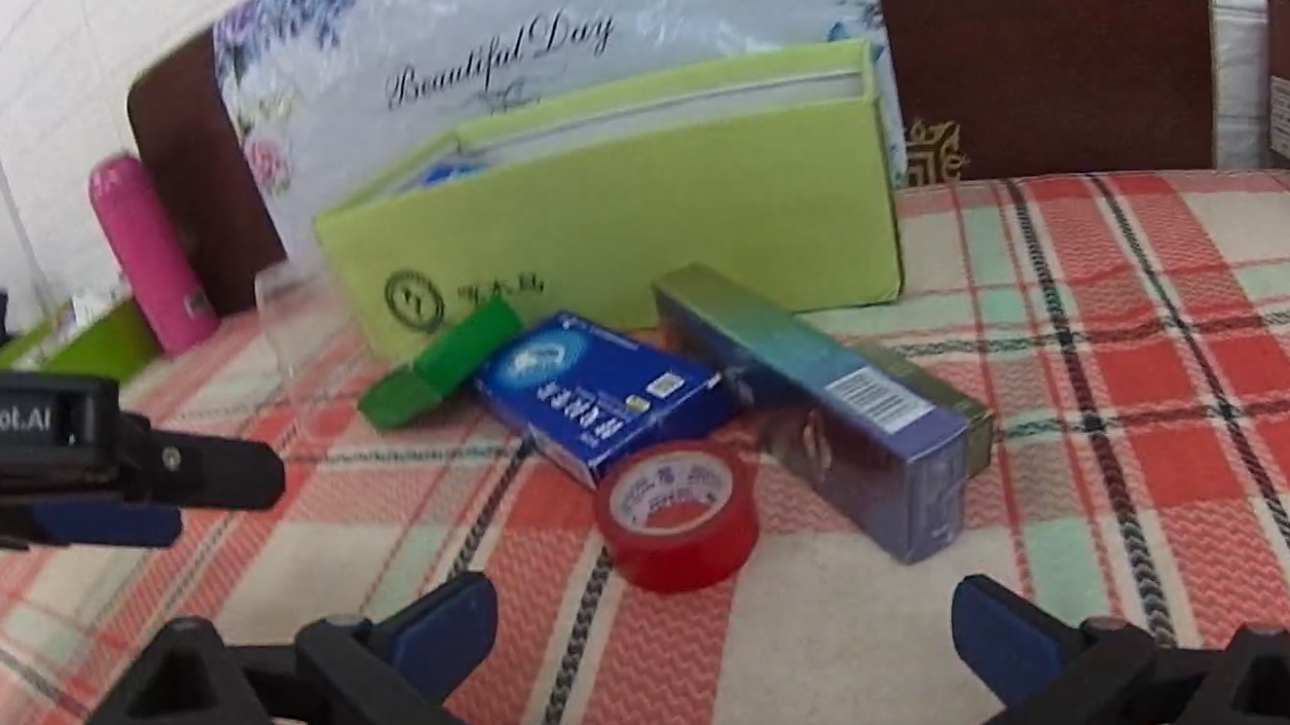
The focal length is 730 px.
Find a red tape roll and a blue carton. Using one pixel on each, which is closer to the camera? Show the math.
Red tape roll: at (679, 511), depth ≈ 20.4 cm
Blue carton: at (608, 390), depth ≈ 25.3 cm
Compare the depths: 20.4 < 25.3
Closer: red tape roll
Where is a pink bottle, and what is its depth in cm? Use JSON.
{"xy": [143, 253], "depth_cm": 47.4}
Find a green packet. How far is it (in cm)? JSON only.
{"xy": [441, 361], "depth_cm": 27.7}
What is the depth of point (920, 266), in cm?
31.6
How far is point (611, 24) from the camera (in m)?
0.387
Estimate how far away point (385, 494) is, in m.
0.265
